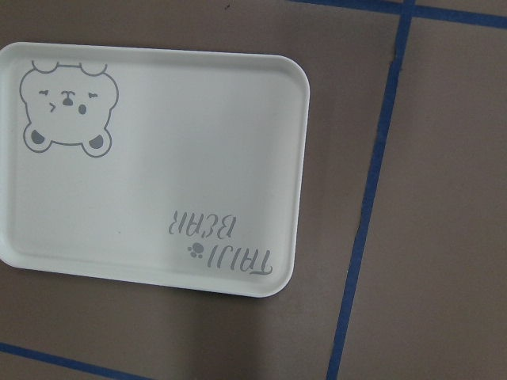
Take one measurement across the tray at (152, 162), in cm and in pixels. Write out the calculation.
True size ≈ 22.4 cm
Edge pixels: (143, 282), (155, 50)
Apparent size = √((155 − 143)² + (282 − 50)²) = 232 px
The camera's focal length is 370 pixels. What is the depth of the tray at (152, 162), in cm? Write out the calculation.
Depth = focal length × true size ÷ apparent size = 370 × 22.4 ÷ 232 = 35.7 cm
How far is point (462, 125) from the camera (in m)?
0.324
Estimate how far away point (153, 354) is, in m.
0.375
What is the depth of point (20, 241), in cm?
37.5
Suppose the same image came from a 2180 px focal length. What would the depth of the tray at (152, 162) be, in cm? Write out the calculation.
Depth = focal length × true size ÷ apparent size = 2180 × 22.4 ÷ 232 = 210.5 cm
